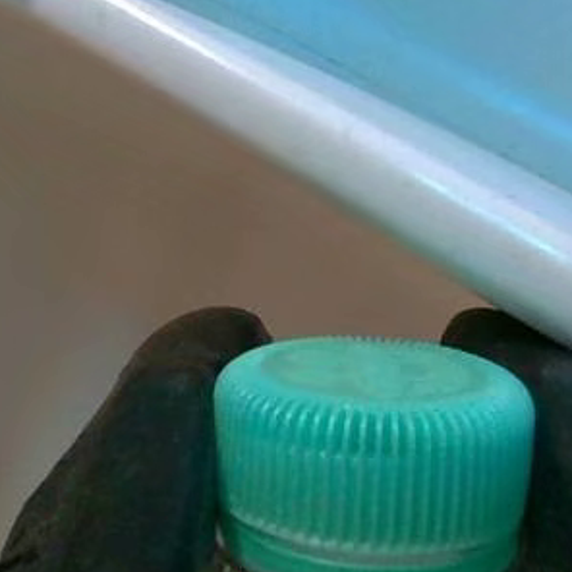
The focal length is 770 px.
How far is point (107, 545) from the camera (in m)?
0.058
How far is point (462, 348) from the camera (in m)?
0.076
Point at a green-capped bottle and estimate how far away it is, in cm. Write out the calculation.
Pixel: (371, 462)
Endpoints: (217, 474), (530, 474)
Apparent span = 530 − 217 = 313 px
True span ≈ 2.7 cm
Distance from the camera = focal length × true span / apparent span = 770 × 2.7 / 313 = 6.6 cm
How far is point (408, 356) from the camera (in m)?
0.073
